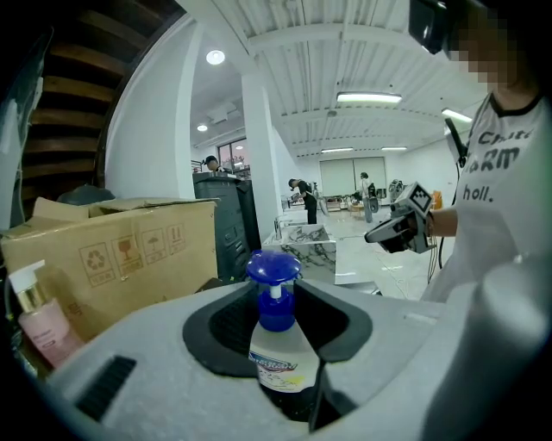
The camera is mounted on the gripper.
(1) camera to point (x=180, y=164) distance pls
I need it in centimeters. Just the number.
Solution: 50.9
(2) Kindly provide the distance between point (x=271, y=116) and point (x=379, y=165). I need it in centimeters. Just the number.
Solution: 447.9
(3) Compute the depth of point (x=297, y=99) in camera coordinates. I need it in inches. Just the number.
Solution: 78.6
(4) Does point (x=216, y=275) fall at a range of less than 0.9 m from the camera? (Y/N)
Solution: Y
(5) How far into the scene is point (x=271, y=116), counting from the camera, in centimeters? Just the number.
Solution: 226.3
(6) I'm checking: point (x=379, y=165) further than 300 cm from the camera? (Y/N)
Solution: Y
